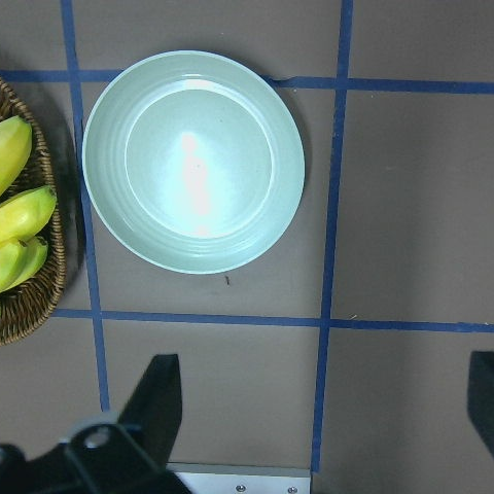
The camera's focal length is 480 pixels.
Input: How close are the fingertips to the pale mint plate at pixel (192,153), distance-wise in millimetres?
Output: 324mm
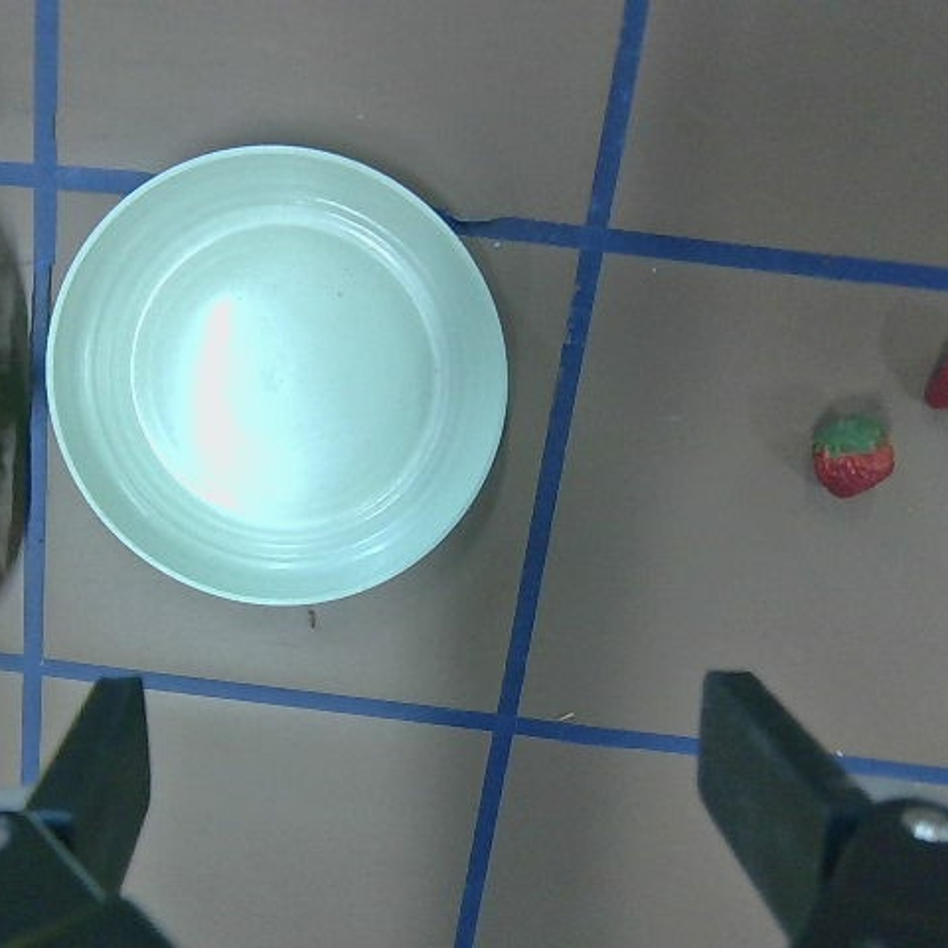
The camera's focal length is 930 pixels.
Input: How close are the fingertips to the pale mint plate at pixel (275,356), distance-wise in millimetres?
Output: 271mm
